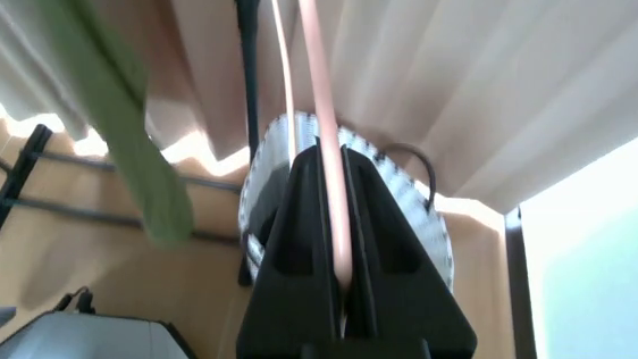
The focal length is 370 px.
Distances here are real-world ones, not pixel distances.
Straight-line distance, the point at 204,241 to the point at 508,312: 38.1 in.
The point at 508,312 lies at roughly 46.1 in from the camera.
Between the point at 75,255 and the point at 615,31, the object deeper in the scene is the point at 75,255.
